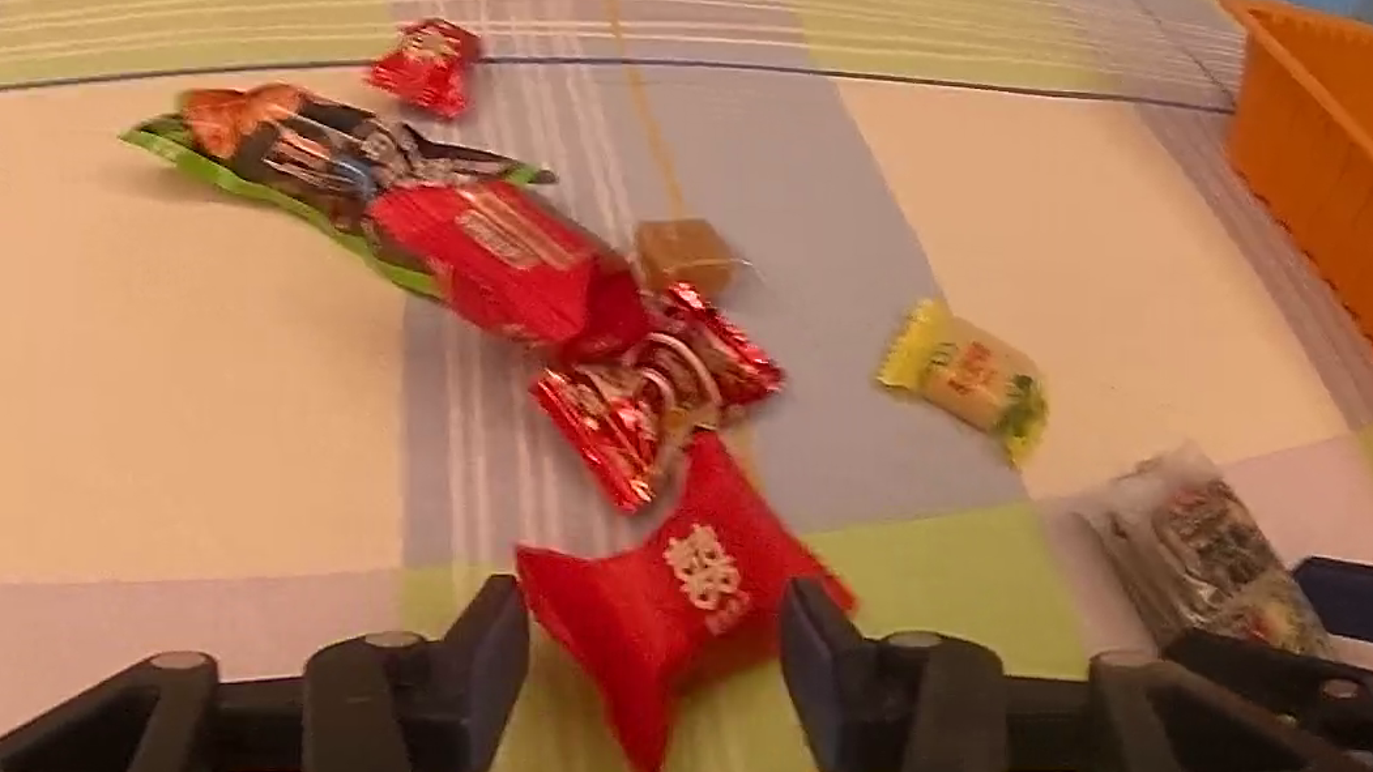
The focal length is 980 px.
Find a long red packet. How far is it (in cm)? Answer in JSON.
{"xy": [503, 260], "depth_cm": 19.2}
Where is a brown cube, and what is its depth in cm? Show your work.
Location: (682, 247)
Edges: (634, 248), (745, 266)
Size in the image = sqrt((745 - 634)**2 + (266 - 248)**2) = 112 px
Real size ~ 2.8 cm
Distance = focal length * real size / size in the image = 980 * 2.8 / 112 = 24.5 cm
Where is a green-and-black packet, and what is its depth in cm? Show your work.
Location: (294, 156)
Edges: (315, 226), (356, 106)
Size in the image = sqrt((356 - 315)**2 + (226 - 106)**2) = 127 px
Real size ~ 3.3 cm
Distance = focal length * real size / size in the image = 980 * 3.3 / 127 = 25.5 cm
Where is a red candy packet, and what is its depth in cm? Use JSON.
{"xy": [679, 596], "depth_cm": 17.1}
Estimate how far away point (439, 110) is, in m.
0.278
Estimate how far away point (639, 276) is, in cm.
24.6
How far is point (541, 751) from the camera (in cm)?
17.0
